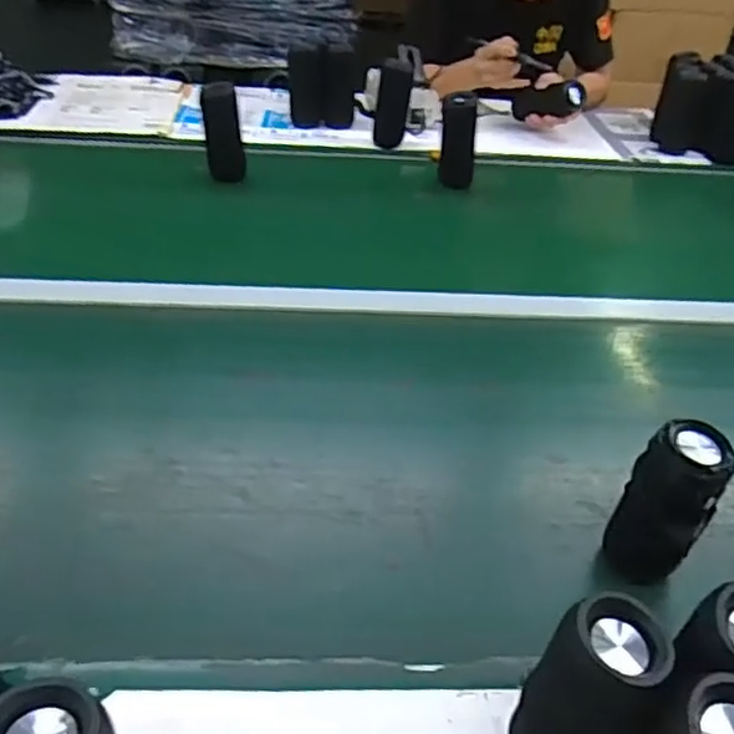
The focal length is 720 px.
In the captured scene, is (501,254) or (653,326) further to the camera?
(501,254)

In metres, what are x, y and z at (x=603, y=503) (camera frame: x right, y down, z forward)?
(0.234, 0.134, 0.710)

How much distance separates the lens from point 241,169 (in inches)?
50.47

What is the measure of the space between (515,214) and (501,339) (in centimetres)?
53.3

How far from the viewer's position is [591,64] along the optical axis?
1.78 metres

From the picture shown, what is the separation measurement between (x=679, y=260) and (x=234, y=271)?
0.89 meters

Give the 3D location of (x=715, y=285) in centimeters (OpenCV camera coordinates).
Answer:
(68.8, -16.1, 141.9)

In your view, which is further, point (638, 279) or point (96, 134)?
point (638, 279)

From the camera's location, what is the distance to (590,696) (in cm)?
40.9

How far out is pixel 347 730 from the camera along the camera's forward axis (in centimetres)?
50.9

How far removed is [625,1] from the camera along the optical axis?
2509 millimetres

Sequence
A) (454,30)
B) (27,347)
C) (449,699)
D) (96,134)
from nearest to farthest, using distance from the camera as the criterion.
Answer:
(449,699) → (27,347) → (96,134) → (454,30)

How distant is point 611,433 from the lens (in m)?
1.02

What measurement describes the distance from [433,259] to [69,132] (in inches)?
29.70

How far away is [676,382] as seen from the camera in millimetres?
940

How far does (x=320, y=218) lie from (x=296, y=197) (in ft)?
0.24

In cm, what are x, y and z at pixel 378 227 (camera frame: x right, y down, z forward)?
(2.4, -28.9, 148.7)

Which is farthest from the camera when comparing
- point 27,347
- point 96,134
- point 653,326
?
point 96,134

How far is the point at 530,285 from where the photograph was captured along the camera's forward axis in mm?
1560

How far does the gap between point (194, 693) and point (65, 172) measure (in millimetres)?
1080

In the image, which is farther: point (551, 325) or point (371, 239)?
point (371, 239)

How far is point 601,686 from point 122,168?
119.4 centimetres

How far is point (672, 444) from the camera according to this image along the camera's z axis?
0.56 metres
